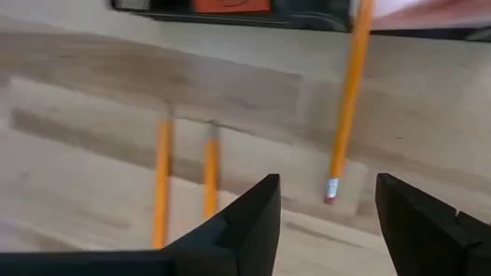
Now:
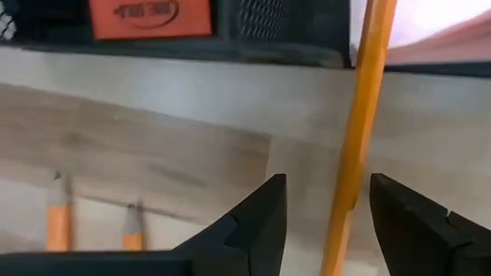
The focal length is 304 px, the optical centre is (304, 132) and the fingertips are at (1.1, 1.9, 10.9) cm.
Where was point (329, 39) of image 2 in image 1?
[339, 11]
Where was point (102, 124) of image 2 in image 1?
[195, 69]
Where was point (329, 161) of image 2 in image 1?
[336, 92]
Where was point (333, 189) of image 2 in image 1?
[339, 111]
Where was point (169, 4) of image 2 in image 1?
out of view
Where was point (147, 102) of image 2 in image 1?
[225, 54]
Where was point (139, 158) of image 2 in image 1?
[218, 91]
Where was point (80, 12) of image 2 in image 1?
out of view
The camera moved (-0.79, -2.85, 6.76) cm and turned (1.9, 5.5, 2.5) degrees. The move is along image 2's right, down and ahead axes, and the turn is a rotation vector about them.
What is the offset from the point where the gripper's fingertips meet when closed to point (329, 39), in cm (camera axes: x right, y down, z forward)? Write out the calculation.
Same point in image 1: (339, 11)
Lens distortion: small
With the camera's turn undone = (339, 11) rotated by (-1.9, -5.5, -2.5) degrees = (304, 22)
Parallax in x = 304 − 329 = -25 px
Pixels from centre = 304 − 304 = 0 px
Depth = (focal length × move right − pixels from centre × move ahead) ÷ parallax = (304 × (-0.79) − 0 × 6.76) ÷ (-25) = (-240.16 − 0) ÷ (-25) = -240.16 ÷ (-25) = 9.6 cm
Right of the camera = (x − centre x) × depth ÷ focal length = (329 − 304) × 9.6 ÷ 304 = 0.8 cm
Down from the camera = (y − centre y) × depth ÷ focal length = (39 − 132) × 9.6 ÷ 304 = -2.9 cm
Offset = (right, down, depth) − fingertips = (0.8, -2.9, 9.6) − (1.1, 1.9, 10.9) = (-0.3, -4.8, -1.3) cm
Is that point where the fingertips would close? no
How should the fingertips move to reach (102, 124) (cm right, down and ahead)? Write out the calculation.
Same point in image 1: (195, 69)
Lens distortion: small
With the camera's turn undone = (195, 69) rotated by (-1.9, -5.5, -2.5) degrees = (159, 83)
Parallax in x = 159 − 102 = 57 px
Pixels from centre = 159 − 304 = -145 px
Depth = (focal length × move right − pixels from centre × move ahead) ÷ parallax = (304 × (-0.79) − (-145) × 6.76) ÷ 57 = (-240.16 − (-980.2)) ÷ 57 = 740.04 ÷ 57 = 13.0 cm
Right of the camera ≈ -8.8 cm
Down from the camera ≈ -0.3 cm
Offset = (right, down, depth) − fingertips = (-8.8, -0.3, 13.0) − (1.1, 1.9, 10.9) = (-9.9, -2.2, 2.1) cm
Is that point where the fingertips would close? no
